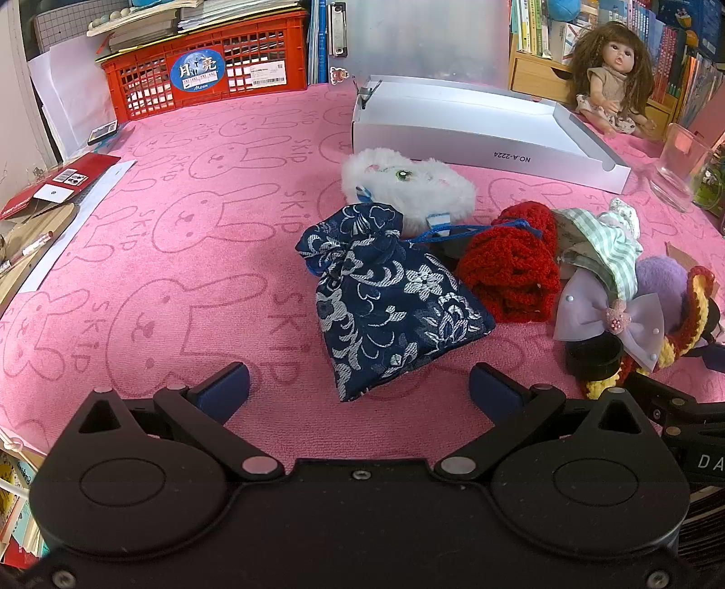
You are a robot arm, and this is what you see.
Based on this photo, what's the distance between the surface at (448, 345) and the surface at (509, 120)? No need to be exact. 385 mm
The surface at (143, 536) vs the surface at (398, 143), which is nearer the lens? the surface at (143, 536)
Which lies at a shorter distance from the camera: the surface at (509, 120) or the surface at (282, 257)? the surface at (282, 257)
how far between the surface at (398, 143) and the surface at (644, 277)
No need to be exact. 225 mm
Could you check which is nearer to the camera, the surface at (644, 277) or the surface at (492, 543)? the surface at (492, 543)
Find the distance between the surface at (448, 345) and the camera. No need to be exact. 139 mm
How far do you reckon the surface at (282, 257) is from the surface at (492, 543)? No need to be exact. 188 mm
